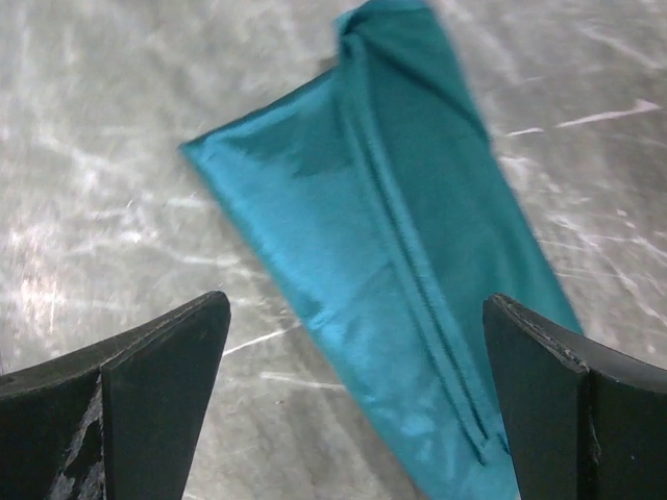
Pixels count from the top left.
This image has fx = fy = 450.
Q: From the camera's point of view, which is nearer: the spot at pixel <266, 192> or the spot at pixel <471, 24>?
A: spot at pixel <266, 192>
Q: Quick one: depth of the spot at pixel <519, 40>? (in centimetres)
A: 30.0
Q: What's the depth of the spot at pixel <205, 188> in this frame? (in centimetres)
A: 23.7
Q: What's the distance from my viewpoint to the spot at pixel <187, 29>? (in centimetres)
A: 25.0
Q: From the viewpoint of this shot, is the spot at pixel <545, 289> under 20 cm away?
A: no
